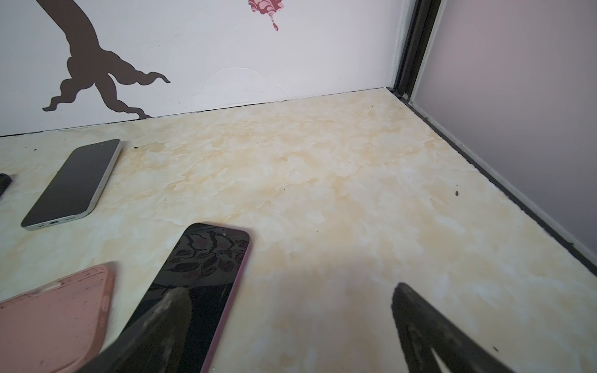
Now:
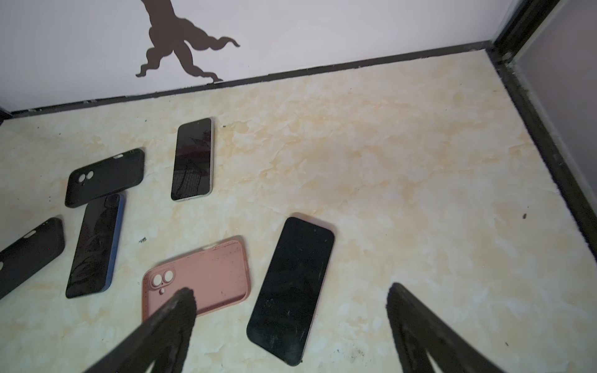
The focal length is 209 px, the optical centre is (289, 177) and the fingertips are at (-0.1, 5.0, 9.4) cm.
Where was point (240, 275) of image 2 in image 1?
[90, 322]
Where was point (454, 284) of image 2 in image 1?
[407, 276]
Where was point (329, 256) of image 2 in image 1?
[240, 269]
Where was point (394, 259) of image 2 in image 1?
[330, 258]
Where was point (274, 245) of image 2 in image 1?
[159, 268]
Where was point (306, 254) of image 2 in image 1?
[204, 272]
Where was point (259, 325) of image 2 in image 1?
out of view
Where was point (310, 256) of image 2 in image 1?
[210, 274]
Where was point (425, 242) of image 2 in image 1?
[364, 233]
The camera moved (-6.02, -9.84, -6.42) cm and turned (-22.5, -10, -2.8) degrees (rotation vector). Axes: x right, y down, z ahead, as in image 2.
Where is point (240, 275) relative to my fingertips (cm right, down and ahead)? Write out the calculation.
Same point in image 1: (90, 322)
Lens distortion: small
With the camera's turn undone = (90, 322) rotated by (22.5, 10, 2.8) degrees = (168, 206)
Parallax in x = 168 - 240 = -72 px
Pixels from centre = 168 - 289 = -121 px
Depth = (focal length * move right - pixels from centre * move ahead) / parallax = (209 * (-6.02) - (-121) * (-6.42)) / (-72) = (-1258.18 - 776.82) / (-72) = -2035 / (-72) = 28.3 cm
Right of the camera ~ -6.7 cm
Down from the camera ~ 12.5 cm
Offset = (right, down, depth) - fingertips = (-6.7, 12.5, 28.3) - (-0.1, 5.0, 9.4) = (-6.6, 7.5, 18.9) cm
Is that point where the fingertips would close? no
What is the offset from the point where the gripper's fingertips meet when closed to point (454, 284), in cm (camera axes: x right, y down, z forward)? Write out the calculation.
Same point in image 1: (407, 276)
Lens distortion: small
With the camera's turn undone = (407, 276) rotated by (22.5, 10, 2.8) degrees = (441, 199)
Parallax in y = 199 - 284 = -85 px
Pixels from centre = 199 - 177 = 22 px
Depth = (focal length * move down - pixels from centre * move ahead) / parallax = (209 * (-9.84) - 22 * (-6.42)) / (-85) = (-2056.56 - (-141.24)) / (-85) = -1915.32 / (-85) = 22.5 cm
Right of the camera ~ 17.8 cm
Down from the camera ~ 10.9 cm
Offset = (right, down, depth) - fingertips = (17.8, 10.9, 22.5) - (-0.1, 5.0, 9.4) = (17.9, 5.9, 13.1) cm
Is that point where the fingertips would close? no
